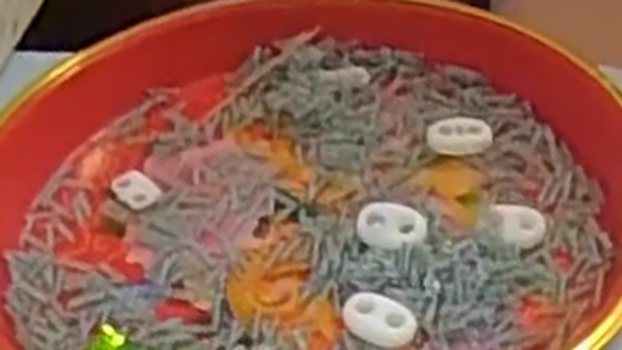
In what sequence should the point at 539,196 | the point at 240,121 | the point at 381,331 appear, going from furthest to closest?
the point at 240,121 > the point at 539,196 > the point at 381,331

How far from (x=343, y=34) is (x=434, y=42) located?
0.118 ft

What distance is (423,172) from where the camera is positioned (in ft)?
1.42

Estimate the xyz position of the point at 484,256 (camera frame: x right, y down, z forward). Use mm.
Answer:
(54, 25, 380)

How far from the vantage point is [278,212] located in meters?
0.42

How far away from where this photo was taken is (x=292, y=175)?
433 mm

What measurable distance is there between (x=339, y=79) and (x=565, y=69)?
0.279ft

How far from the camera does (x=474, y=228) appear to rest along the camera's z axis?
0.40 metres

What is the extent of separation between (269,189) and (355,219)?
0.135 ft

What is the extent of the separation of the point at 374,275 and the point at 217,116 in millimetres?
111

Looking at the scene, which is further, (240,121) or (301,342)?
(240,121)

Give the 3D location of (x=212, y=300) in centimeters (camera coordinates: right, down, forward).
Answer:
(-3.1, 3.9, 38.7)

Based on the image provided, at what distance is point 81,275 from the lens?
1.312 feet

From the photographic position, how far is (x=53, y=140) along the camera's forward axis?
44.8 cm

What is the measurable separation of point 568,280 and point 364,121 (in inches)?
4.18

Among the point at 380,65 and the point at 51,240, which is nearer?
the point at 51,240

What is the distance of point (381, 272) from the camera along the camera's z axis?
0.38 m

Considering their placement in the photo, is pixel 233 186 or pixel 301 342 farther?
pixel 233 186

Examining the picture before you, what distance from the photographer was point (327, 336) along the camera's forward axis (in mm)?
370

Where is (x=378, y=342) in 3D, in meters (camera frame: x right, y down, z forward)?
(0.020, 0.049, 0.361)

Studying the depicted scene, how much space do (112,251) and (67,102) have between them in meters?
0.07

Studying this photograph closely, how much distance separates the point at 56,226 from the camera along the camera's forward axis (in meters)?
0.42

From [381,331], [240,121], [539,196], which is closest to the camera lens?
[381,331]
